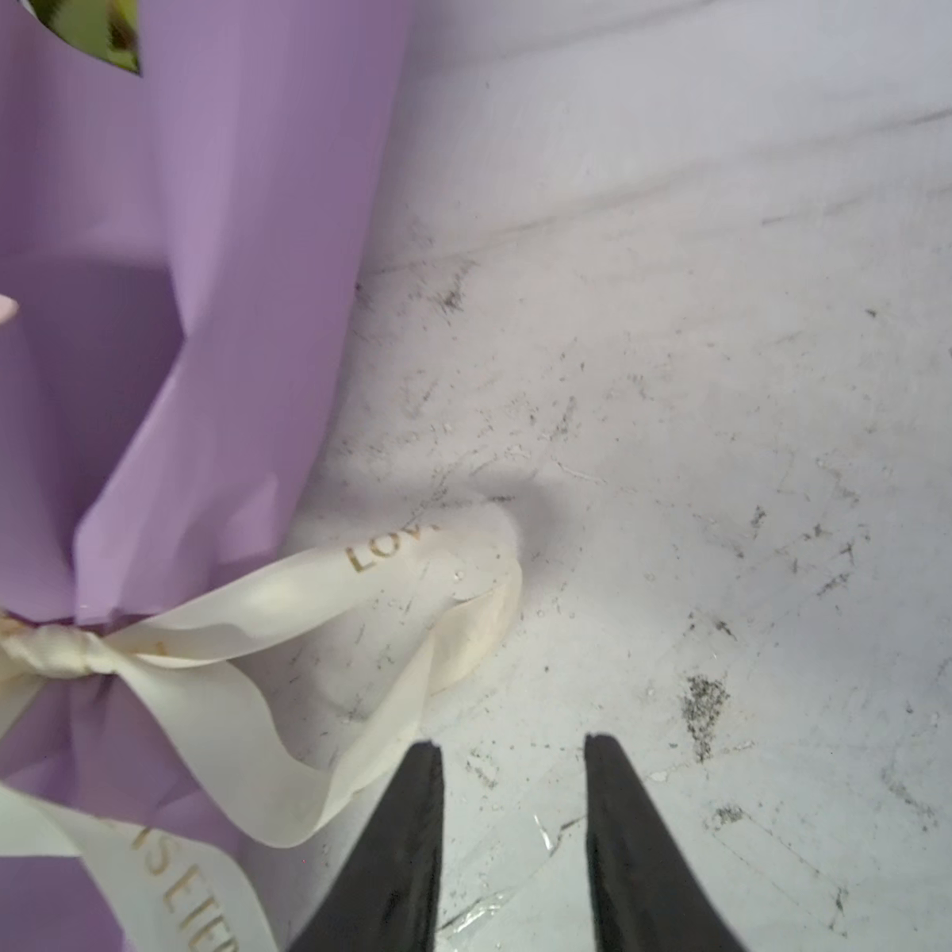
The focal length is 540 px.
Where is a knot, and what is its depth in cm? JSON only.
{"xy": [55, 649], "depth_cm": 14.6}
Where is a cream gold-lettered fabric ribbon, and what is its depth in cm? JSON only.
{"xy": [177, 890], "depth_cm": 13.4}
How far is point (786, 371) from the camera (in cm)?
22.4
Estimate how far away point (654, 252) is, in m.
0.240
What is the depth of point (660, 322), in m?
0.232
